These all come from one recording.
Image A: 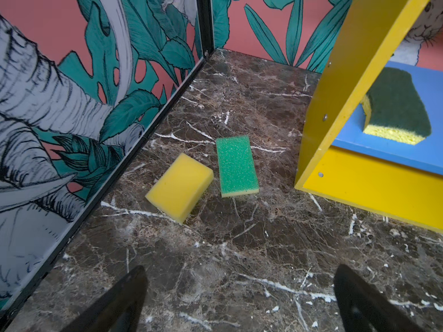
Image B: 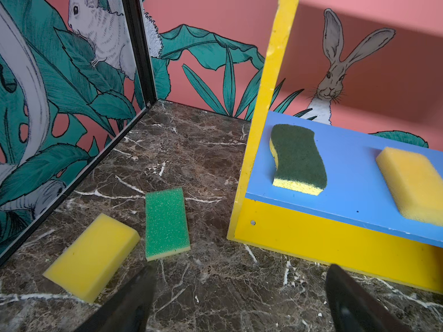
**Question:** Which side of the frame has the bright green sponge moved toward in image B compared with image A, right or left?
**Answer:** left

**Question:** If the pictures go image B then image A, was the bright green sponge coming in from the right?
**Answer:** no

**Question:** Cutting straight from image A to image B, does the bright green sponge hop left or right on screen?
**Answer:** left

